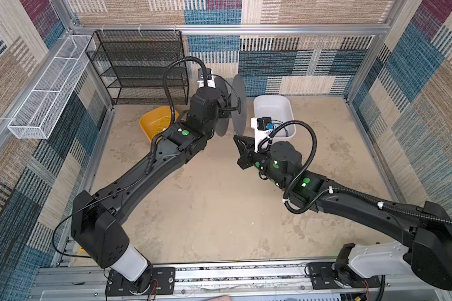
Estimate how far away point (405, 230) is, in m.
0.437
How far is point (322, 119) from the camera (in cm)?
115.9
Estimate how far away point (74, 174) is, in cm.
95.9
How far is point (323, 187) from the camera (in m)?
0.559
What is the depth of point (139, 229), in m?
0.840
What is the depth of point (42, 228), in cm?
78.5
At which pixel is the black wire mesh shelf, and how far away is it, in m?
(135, 67), 1.124 m
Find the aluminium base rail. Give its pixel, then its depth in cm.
(250, 287), 73.2 cm
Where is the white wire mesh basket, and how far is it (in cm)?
(39, 115), 71.7 cm
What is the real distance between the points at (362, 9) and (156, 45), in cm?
81.3
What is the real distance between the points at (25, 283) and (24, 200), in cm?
22.9
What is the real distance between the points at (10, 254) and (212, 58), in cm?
93.5
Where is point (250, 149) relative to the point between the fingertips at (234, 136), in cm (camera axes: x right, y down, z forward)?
3.7, 2.9, -9.7
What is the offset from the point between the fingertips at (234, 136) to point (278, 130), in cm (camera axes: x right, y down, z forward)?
10.8, -2.1, -11.0
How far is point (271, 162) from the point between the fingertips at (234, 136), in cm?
18.5
